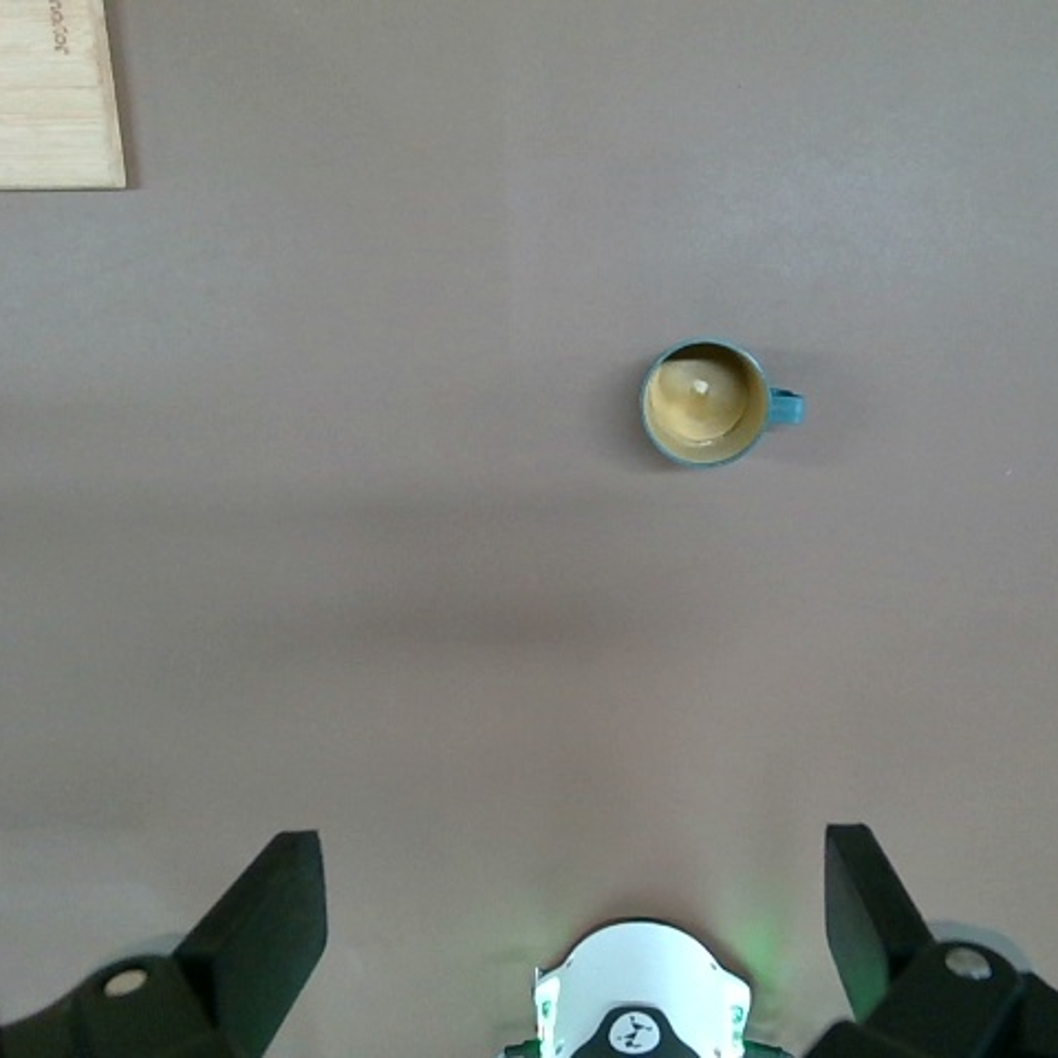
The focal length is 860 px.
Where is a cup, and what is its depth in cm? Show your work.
Pixel: (710, 402)
Endpoints: (650, 435), (761, 370)
Size in pixels = √((761 − 650)² + (435 − 370)²) = 129 px
Physical size ≈ 9.2 cm
Depth = focal length × physical size ÷ size in pixels = 860 × 9.2 ÷ 129 = 61.3 cm
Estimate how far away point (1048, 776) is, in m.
0.69
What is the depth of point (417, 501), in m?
0.66
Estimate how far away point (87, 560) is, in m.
0.69
